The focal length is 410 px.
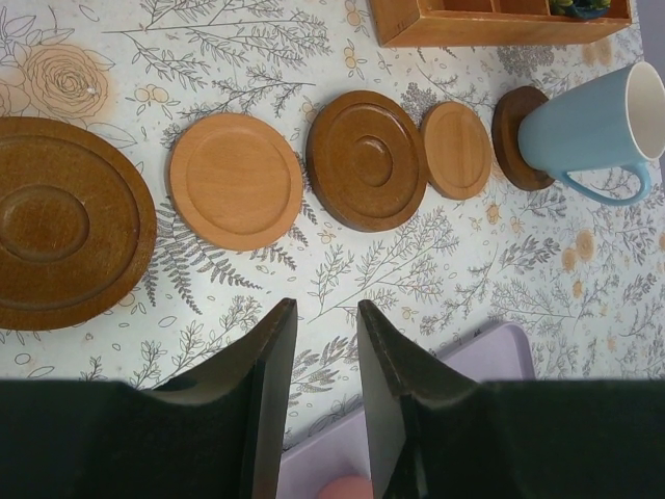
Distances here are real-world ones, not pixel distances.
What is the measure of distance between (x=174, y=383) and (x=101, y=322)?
18.5cm

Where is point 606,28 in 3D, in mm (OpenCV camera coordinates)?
(305, -255, 450)

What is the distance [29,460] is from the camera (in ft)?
0.097

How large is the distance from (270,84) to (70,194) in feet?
0.481

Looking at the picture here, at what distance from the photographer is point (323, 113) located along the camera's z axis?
291 mm

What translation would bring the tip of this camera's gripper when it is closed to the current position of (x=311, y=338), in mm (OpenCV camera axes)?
(-14, 42, 146)

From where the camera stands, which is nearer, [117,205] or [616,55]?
[117,205]

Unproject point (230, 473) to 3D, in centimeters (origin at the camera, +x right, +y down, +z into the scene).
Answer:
(-1.6, 3.4, 6.3)

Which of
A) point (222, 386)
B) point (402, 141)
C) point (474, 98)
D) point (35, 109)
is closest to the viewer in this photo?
point (222, 386)

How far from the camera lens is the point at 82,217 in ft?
0.712

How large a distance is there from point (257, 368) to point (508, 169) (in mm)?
391

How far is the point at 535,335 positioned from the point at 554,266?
8.3 cm

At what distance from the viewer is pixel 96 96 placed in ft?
0.746

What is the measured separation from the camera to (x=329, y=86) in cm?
30.7

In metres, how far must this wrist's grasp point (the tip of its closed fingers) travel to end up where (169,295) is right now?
0.137

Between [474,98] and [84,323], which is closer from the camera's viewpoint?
[84,323]

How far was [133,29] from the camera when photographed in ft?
0.781

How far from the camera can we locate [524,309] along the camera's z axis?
424 mm

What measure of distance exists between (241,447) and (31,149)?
0.216 m

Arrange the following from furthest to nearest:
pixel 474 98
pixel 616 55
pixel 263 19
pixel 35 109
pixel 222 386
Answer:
1. pixel 616 55
2. pixel 474 98
3. pixel 263 19
4. pixel 35 109
5. pixel 222 386

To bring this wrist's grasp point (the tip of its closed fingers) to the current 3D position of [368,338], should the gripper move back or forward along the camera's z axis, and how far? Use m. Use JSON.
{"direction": "back", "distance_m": 0.041}

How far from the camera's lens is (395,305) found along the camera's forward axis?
33.6cm

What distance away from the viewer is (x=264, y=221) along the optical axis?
272mm

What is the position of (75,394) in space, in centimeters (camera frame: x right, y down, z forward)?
(-2.1, 1.1, 3.3)

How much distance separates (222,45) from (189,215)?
0.117 metres

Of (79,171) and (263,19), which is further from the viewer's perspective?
(263,19)

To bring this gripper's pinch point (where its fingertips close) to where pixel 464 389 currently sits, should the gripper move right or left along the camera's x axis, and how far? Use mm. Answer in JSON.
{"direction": "right", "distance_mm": 26}
